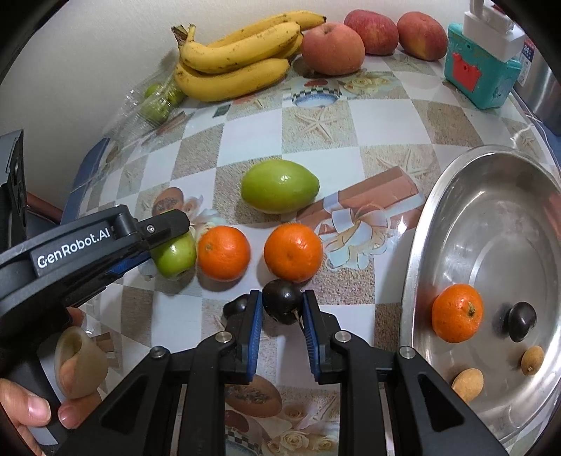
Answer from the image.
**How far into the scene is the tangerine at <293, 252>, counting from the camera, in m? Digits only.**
0.122

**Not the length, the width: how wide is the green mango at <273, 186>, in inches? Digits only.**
1.5

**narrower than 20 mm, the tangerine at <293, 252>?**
No.

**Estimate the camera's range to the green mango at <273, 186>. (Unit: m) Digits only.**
0.135

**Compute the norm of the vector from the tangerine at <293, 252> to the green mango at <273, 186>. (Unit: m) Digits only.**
0.045

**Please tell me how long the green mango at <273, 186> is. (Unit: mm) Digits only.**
54

